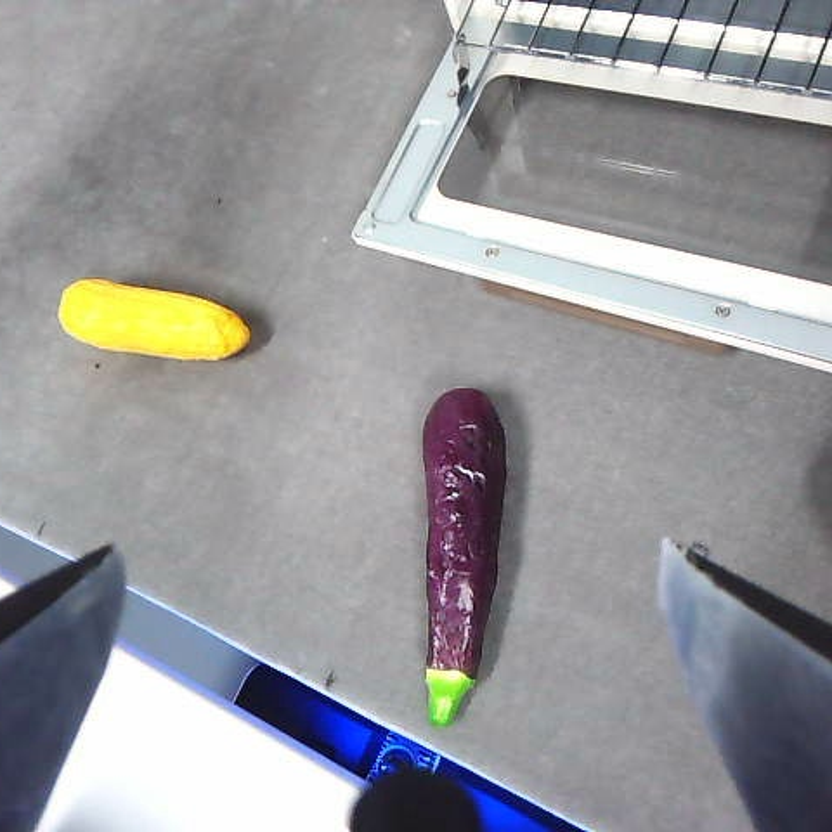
Prompt: Please work out how wide the eggplant is.
Response: About 3.6 cm across.

Prompt: Measure the eggplant for me, longest side.
Response: Estimated 15.8 cm.

Prompt: Need the farther of the corn cob and the eggplant from the camera.
Response: The corn cob is more distant.

